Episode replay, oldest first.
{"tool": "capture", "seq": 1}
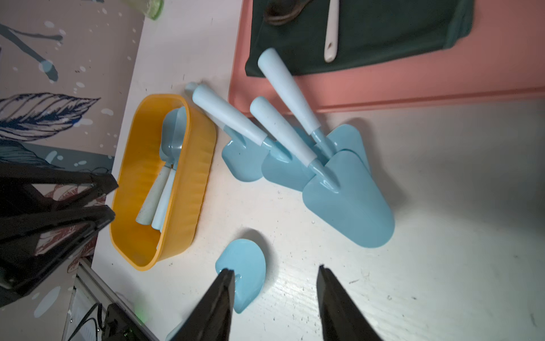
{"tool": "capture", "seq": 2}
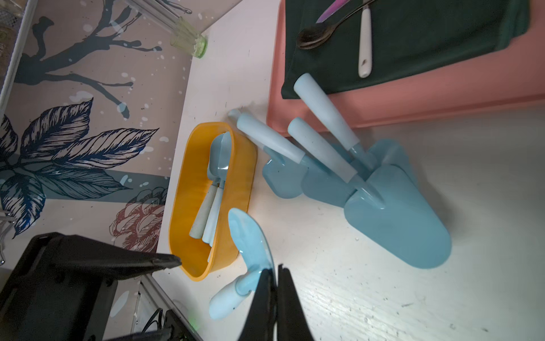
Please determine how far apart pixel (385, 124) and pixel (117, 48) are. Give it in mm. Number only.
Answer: 698
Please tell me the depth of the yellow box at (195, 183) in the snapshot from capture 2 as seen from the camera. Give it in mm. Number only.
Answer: 411
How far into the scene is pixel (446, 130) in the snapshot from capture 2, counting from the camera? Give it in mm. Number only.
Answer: 184
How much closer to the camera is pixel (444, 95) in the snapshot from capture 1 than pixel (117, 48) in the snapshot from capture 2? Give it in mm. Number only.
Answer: 355
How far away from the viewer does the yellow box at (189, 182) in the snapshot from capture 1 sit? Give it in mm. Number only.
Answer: 279
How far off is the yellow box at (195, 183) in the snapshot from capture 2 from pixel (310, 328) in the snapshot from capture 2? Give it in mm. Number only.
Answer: 317
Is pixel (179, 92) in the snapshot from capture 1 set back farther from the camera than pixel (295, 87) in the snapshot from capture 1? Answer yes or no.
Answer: Yes.
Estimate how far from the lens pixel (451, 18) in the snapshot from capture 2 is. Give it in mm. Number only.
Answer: 188
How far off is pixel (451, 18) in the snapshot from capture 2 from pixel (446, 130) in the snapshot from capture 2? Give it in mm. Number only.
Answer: 105
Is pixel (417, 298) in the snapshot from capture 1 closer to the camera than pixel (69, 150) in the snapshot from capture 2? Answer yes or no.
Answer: Yes.
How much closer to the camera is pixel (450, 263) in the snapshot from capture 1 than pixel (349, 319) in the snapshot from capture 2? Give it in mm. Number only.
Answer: 49
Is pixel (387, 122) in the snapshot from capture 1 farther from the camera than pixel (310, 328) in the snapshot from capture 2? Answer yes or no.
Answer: No.
